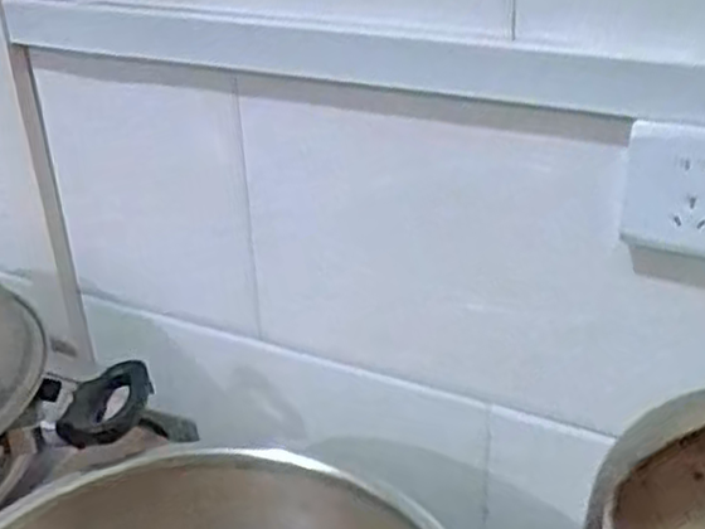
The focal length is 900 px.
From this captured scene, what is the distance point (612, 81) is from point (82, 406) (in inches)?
19.45

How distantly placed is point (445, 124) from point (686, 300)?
0.689ft

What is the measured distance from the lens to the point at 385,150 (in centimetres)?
68.0

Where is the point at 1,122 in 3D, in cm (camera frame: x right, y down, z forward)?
(-39.7, -16.0, 102.0)

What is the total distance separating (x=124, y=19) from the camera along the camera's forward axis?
2.412 ft

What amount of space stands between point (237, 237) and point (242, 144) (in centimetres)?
10.8

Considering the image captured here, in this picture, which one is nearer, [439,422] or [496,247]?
[496,247]

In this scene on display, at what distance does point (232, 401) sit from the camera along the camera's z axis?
929mm

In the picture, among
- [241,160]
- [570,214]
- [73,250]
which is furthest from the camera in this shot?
[73,250]

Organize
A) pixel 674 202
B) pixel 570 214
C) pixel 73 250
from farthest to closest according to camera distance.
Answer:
pixel 73 250 → pixel 570 214 → pixel 674 202

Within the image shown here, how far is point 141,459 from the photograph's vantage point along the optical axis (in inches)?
28.06

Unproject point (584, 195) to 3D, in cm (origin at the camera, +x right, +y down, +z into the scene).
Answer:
(16.0, -4.7, 62.2)

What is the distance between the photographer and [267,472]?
704 millimetres

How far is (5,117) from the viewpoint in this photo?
1.009 meters

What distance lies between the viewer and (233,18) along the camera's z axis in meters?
0.676

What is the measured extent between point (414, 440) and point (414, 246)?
0.650 ft

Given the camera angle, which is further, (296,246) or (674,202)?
(296,246)

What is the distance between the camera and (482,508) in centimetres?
81.7

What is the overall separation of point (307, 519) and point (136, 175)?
0.382 metres

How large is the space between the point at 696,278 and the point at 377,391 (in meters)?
0.315

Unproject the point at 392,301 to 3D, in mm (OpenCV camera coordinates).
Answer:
(34, 32, 779)

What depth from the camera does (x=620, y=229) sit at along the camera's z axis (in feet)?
2.016

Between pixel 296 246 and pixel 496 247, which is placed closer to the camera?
pixel 496 247
